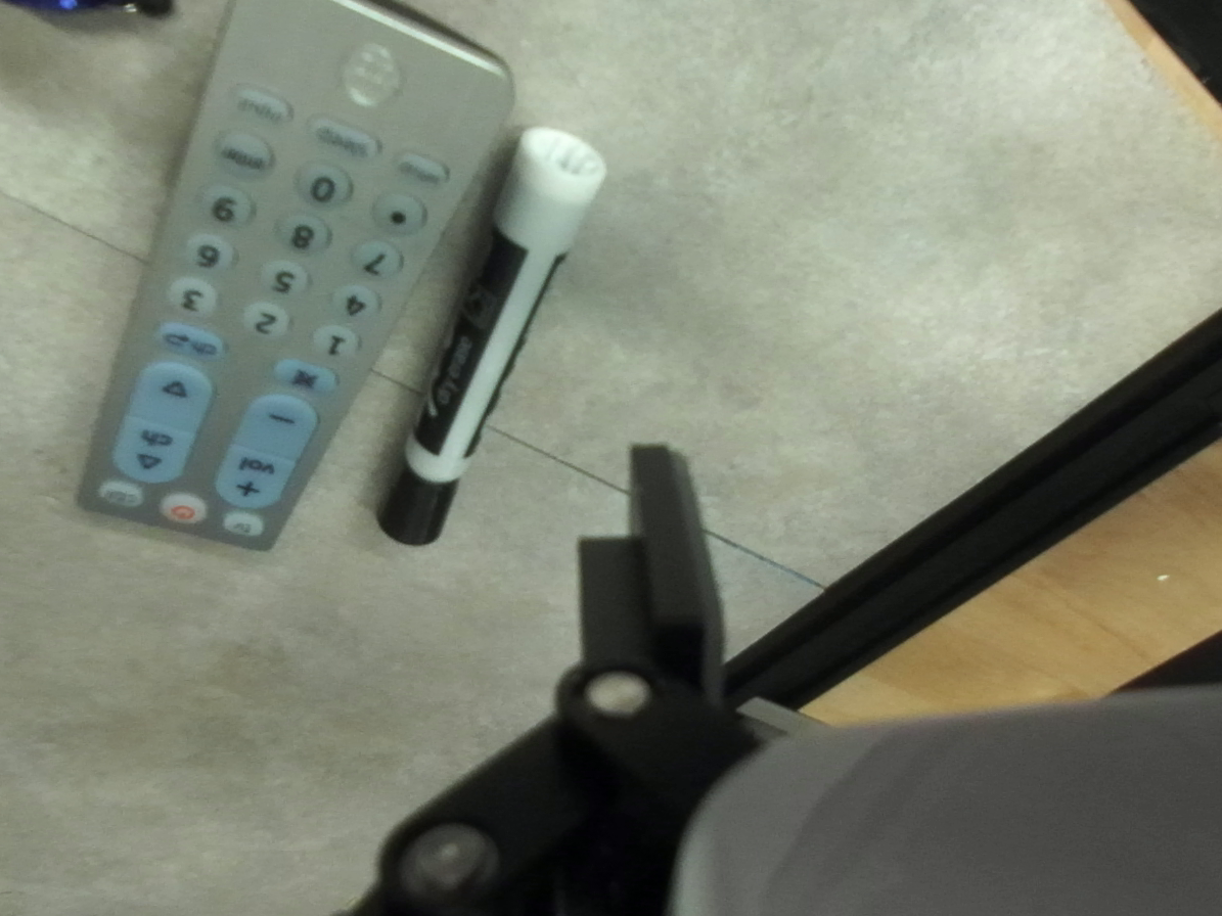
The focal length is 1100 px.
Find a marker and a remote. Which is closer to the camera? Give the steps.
Marker: pixel (551, 189), depth ≈ 21.7 cm
Remote: pixel (353, 104), depth ≈ 18.9 cm
Compare the depths: 18.9 < 21.7
Closer: remote
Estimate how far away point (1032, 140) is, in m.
0.239
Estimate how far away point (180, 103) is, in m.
0.216
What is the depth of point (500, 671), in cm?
37.1
